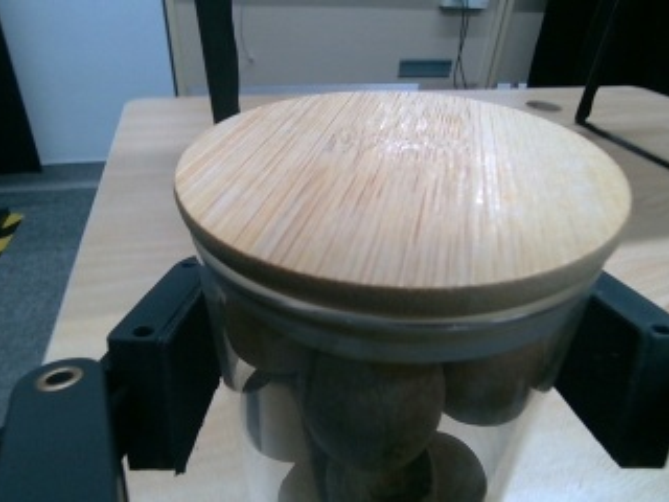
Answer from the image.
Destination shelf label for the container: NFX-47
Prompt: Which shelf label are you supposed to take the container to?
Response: The container should go to the shelf labelled NFX-47.

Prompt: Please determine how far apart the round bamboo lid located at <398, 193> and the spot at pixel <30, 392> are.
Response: Straight line: 5.8cm.

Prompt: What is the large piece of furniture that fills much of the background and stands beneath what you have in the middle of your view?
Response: A light wooden table

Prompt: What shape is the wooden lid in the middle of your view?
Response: Round, like a flat disc

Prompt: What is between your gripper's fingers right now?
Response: A clear jar with a wooden lid and round brownish things inside is between my gripper's fingers.

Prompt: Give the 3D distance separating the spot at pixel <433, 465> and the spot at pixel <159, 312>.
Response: Roughly 4.9cm in a straight line.

